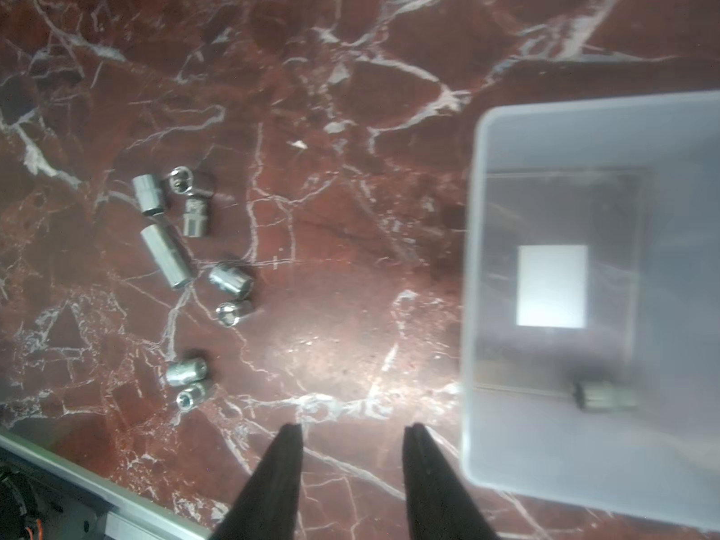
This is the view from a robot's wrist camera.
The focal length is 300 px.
State whether the fingertips appear to the right or left of the shiny steel socket at (x=170, y=261) in the image. Answer: right
To place the translucent storage box at (x=629, y=240) at the shiny steel socket at (x=170, y=261), which direction across the image would it travel, left or right? Answer: left
